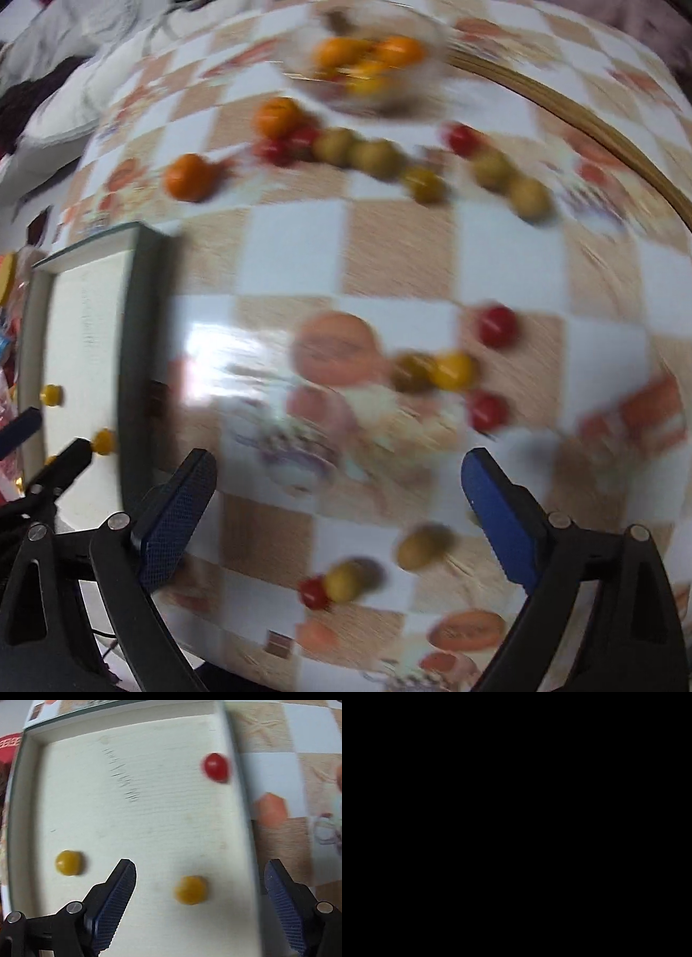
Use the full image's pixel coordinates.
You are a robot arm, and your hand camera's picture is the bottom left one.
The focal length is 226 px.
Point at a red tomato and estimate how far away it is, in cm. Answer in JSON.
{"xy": [217, 767], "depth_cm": 18.0}
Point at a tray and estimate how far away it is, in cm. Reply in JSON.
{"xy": [16, 788], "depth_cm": 16.6}
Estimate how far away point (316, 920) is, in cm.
6.7
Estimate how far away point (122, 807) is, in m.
0.186
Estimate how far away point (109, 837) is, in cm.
17.9
